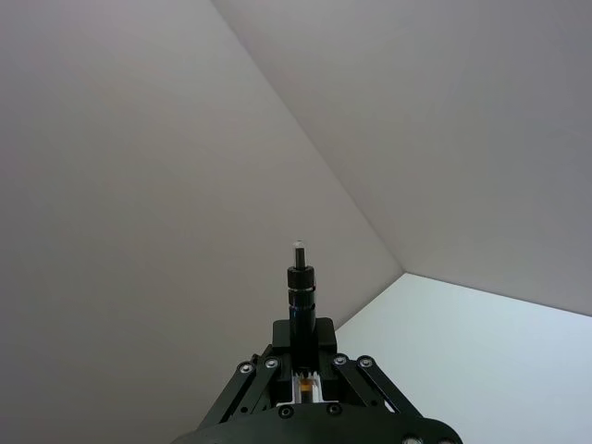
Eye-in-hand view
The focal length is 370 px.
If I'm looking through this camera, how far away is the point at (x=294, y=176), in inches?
Maybe 30.5 inches.
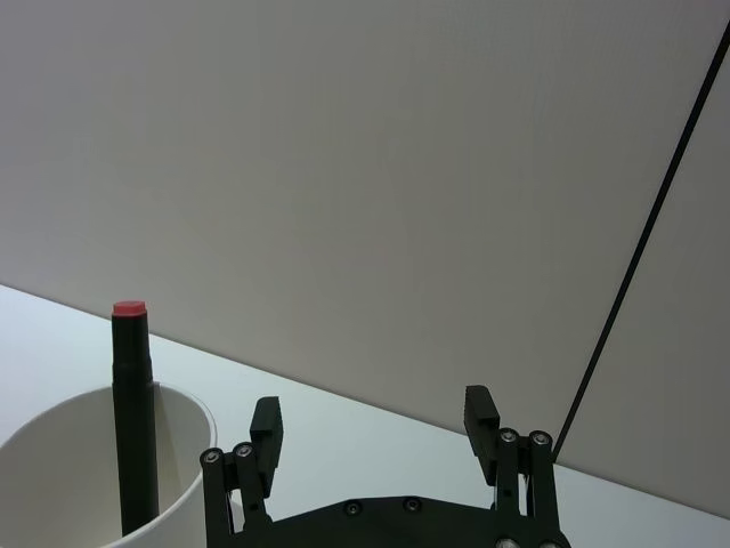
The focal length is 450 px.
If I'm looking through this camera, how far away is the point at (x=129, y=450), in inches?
Maybe 8.2 inches.
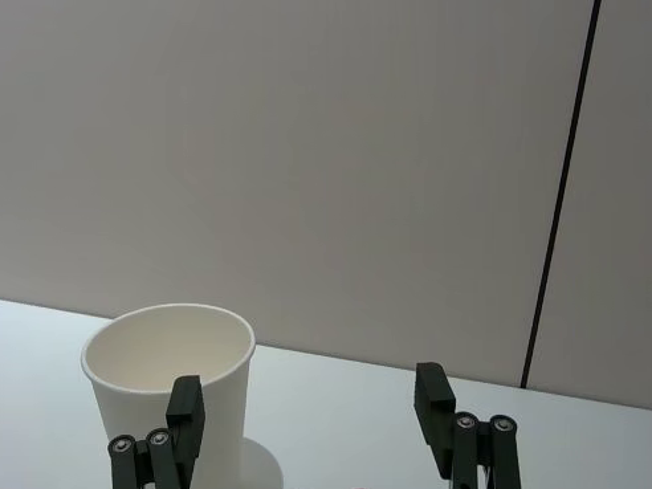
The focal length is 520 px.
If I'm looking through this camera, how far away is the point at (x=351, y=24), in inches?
Maybe 14.3 inches.
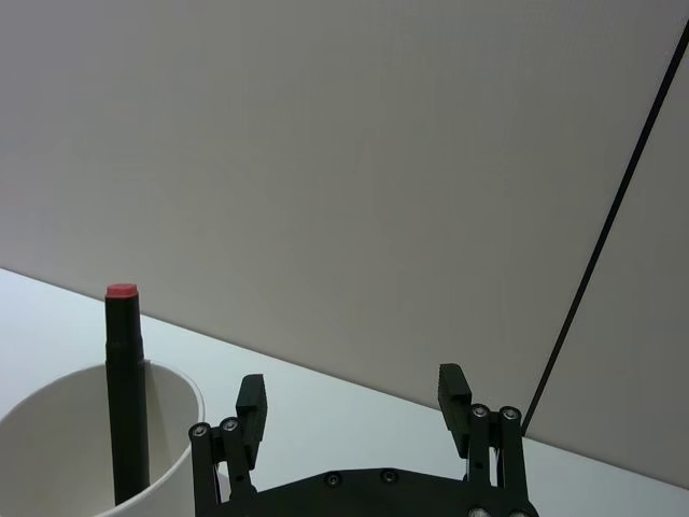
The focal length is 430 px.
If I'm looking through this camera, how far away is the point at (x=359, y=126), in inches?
Maybe 10.7 inches.
